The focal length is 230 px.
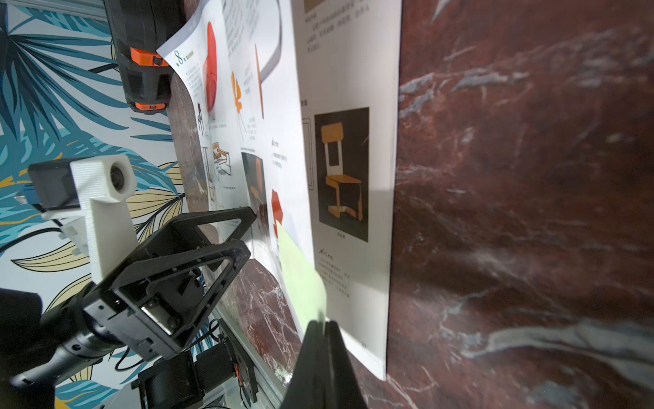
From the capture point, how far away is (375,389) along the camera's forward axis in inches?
5.71

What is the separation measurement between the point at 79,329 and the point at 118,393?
26.8cm

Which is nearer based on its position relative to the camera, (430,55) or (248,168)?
(430,55)

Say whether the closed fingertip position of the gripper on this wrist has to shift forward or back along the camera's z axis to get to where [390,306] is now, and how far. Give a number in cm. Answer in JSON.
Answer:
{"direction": "forward", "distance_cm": 2.7}

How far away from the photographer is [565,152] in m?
0.062

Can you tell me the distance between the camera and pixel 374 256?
12.4 centimetres

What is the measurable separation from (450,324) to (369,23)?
0.413 feet

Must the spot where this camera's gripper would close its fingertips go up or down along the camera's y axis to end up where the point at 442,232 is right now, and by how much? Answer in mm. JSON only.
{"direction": "up", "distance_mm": 39}

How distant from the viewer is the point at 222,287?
0.174 meters

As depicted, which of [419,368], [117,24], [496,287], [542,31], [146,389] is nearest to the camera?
[542,31]

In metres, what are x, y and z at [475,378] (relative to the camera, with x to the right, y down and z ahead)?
(0.063, 0.068, 0.094)

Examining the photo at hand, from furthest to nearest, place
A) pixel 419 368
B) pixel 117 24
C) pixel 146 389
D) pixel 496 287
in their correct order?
pixel 146 389 > pixel 117 24 > pixel 419 368 > pixel 496 287

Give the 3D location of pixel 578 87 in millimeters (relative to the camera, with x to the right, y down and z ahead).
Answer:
(66, -27, 58)

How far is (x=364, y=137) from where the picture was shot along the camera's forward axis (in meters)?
0.114

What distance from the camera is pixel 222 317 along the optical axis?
0.526 metres

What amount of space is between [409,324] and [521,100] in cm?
9.9

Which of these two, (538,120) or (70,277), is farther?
(70,277)

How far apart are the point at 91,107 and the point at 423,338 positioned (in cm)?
82.1

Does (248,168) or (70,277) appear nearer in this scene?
(248,168)

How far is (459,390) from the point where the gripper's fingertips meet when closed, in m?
0.066

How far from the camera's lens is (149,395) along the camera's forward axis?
0.345 meters

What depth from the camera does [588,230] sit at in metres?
0.062

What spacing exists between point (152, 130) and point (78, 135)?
0.485 ft

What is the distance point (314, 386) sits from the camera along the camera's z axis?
0.063m

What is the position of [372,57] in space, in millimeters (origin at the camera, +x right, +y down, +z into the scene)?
(23, -59, 101)

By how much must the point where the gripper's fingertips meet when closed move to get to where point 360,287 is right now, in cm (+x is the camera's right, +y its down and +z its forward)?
(2.3, -0.2, 4.2)

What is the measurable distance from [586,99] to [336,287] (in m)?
0.138
